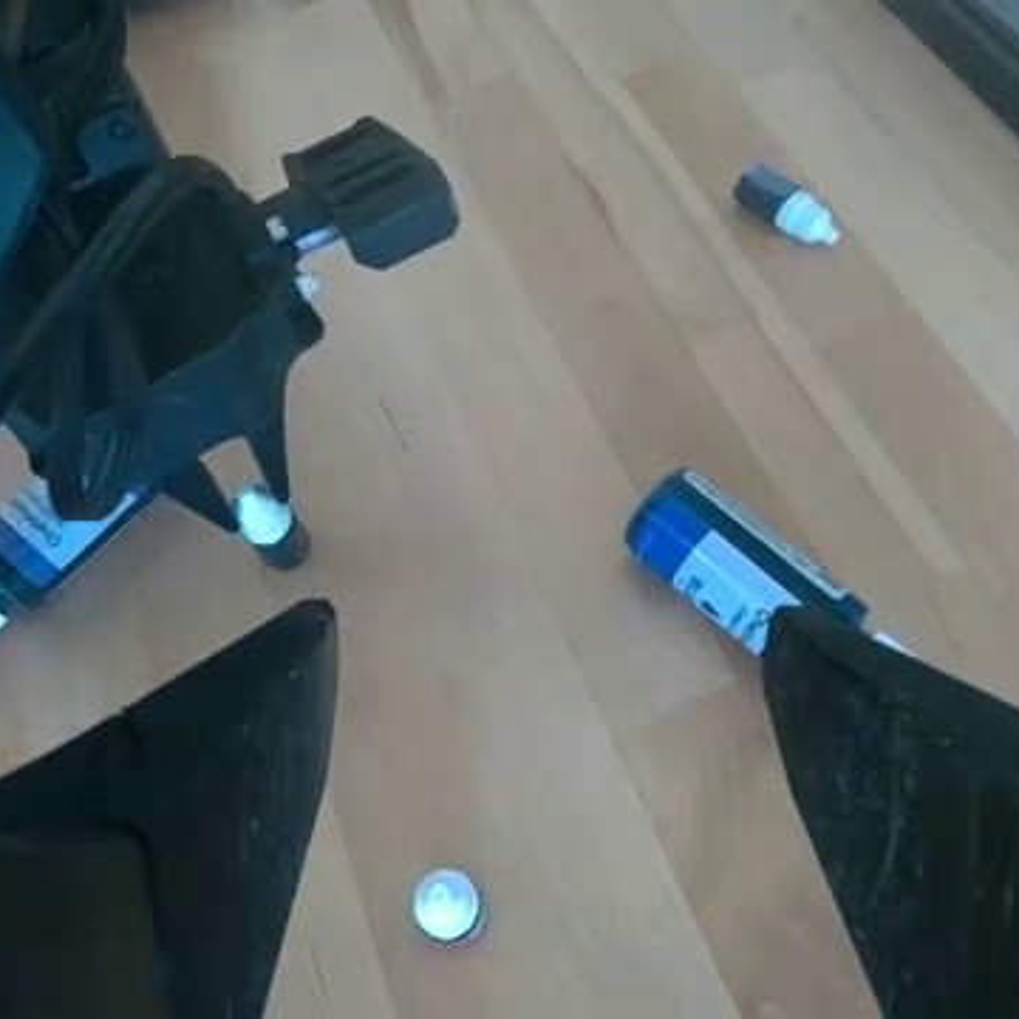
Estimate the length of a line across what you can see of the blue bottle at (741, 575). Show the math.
True size ≈ 3.3 cm
Edges: (710, 615), (774, 535)
Size in pixels = √((774 - 710)² + (615 - 535)²) = 102 px
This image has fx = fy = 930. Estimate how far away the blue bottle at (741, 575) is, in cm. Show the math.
Distance from the camera = focal length × true size / size in pixels = 930 × 3.3 / 102 = 30.1 cm
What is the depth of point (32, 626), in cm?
33.7
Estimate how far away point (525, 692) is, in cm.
31.2
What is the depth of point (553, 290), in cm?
39.6
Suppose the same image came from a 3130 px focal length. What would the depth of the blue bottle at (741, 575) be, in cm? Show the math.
Distance from the camera = focal length × true size / size in pixels = 3130 × 3.3 / 102 = 101.3 cm
